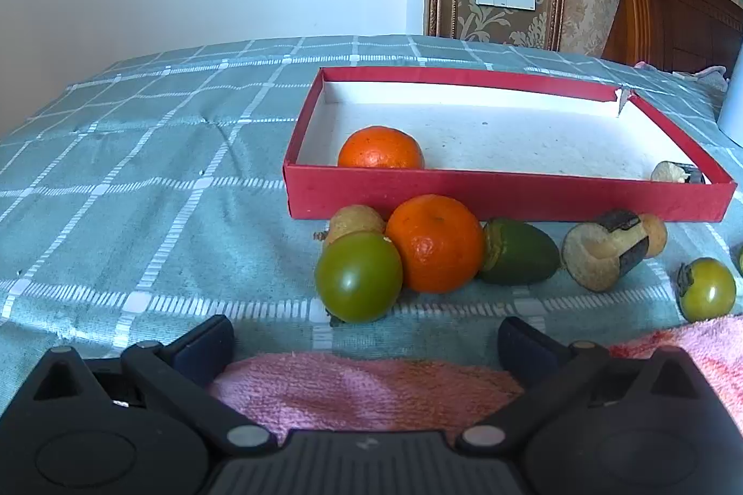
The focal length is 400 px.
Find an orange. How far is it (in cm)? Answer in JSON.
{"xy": [380, 148], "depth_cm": 20.1}
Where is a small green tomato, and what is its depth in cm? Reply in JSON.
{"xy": [708, 290], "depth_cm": 13.7}
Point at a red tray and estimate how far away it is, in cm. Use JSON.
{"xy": [507, 201], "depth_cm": 20.4}
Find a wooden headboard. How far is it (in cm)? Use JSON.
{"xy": [669, 1], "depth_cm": 87.6}
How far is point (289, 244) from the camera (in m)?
0.200
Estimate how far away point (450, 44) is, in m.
0.601
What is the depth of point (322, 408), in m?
0.110
